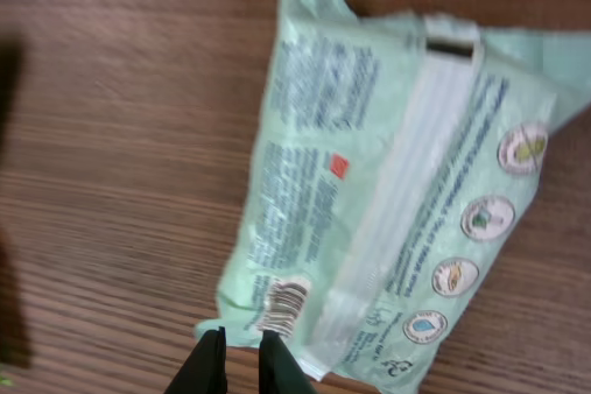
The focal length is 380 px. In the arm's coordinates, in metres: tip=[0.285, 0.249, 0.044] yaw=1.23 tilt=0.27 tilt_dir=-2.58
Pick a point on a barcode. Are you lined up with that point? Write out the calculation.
Barcode: pixel (289, 290)
Spot straight below the gripper: (261, 290)
Gap right in the image ≈ 0.009 m
Gap up in the image ≈ 0.000 m
Image right, in the arm's axes = (cos(yaw), sin(yaw)) = (cos(1.23), sin(1.23)) = (0.334, 0.942)
Image up, in the arm's axes = (-sin(yaw), cos(yaw)) = (-0.942, 0.334)
Move = gap right × image right + gap up × image up = 0.009 × (0.334, 0.942) + 0.000 × (-0.942, 0.334) = (0.003, 0.008) m
Goal = tip + move = (0.285, 0.249) + (0.003, 0.008) = (0.288, 0.257) m
Distance to move = √(0.003² + 0.008²) = 0.009 m
Lined up (within 0.02 m)? 0.009 < 0.02, so yes
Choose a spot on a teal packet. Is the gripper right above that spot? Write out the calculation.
Teal packet: pixel (416, 104)
Spot straight below the gripper: (261, 290)
Gap right in the image ≈ 0.039 m
Gap up in the image ≈ 0.060 m
Image right, in the arm's axes = (cos(yaw), sin(yaw)) = (cos(1.23), sin(1.23)) = (0.334, 0.942)
Image up, in the arm's axes = (-sin(yaw), cos(yaw)) = (-0.942, 0.334)
Move = gap right × image right + gap up × image up = 0.039 × (0.334, 0.942) + 0.060 × (-0.942, 0.334) = (-0.043, 0.057) m
Goal = tip + move = (0.285, 0.249) + (-0.043, 0.057) = (0.242, 0.306) m
Distance to move = √((-0.043)² + 0.057²) = 0.071 m
Lined up (within 0.02 m)? 0.071 ≥ 0.02, so no
